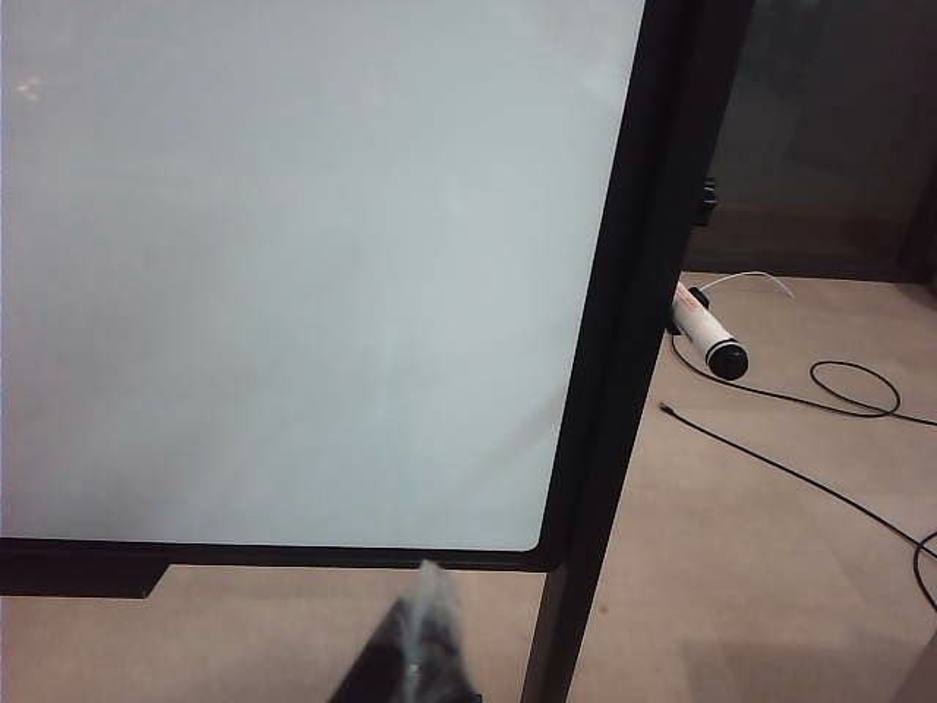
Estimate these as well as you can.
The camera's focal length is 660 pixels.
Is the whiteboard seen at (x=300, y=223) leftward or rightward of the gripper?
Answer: left
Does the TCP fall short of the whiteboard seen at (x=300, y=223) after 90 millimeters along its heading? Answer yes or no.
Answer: yes
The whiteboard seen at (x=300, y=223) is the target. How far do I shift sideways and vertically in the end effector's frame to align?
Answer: 72 millimeters left / 22 millimeters down
